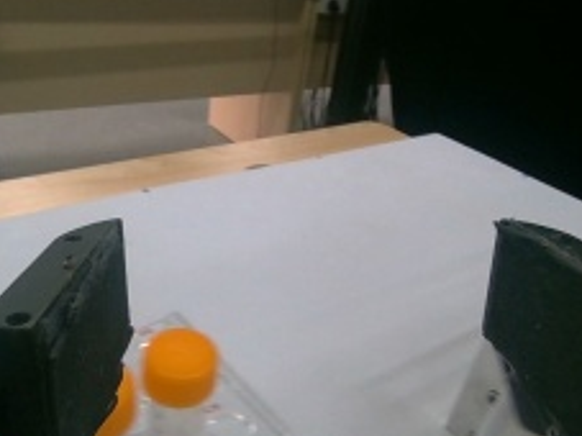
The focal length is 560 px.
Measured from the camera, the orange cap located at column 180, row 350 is 0.152 meters away.
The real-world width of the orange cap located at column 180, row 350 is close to 0.019 meters.
